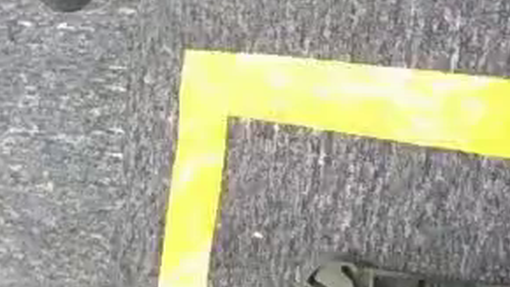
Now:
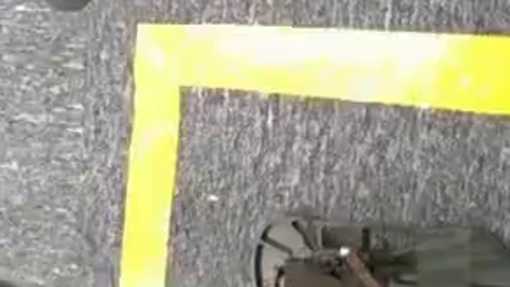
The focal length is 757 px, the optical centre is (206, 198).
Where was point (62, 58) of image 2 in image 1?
[104, 80]
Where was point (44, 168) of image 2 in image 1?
[81, 191]
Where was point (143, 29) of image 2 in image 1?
[191, 55]
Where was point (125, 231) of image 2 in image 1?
[163, 262]
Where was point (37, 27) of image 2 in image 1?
[80, 46]
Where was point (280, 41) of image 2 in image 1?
[336, 76]
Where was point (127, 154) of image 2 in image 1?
[168, 182]
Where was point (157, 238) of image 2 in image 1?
[196, 272]
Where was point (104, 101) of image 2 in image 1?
[146, 126]
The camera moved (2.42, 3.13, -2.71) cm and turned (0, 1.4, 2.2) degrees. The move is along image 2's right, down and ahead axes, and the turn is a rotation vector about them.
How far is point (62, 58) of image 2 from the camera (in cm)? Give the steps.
Same point in image 1: (104, 80)
Lens distortion: small
Corrected for the turn = (104, 80) rotated by (0, -1.4, -2.2) degrees = (81, 84)
Shift in y = 84 - 58 = 26 px
Pixels from centre = 84 - 198 = -114 px
Depth = (focal length * move down - pixels from centre * move ahead) / shift = (757 * 3.13 - (-114) * (-2.71)) / 26 = (2369.41 - 308.94) / 26 = 2060.47 / 26 = 79.2 cm
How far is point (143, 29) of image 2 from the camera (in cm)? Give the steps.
Same point in image 1: (191, 55)
Lens distortion: small
Corrected for the turn = (191, 55) rotated by (0, -1.4, -2.2) degrees = (167, 56)
Shift in y = 56 - 29 = 27 px
Pixels from centre = 56 - 198 = -142 px
Depth = (focal length * move down - pixels from centre * move ahead) / shift = (757 * 3.13 - (-142) * (-2.71)) / 27 = (2369.41 - 384.82) / 27 = 1984.59 / 27 = 73.5 cm
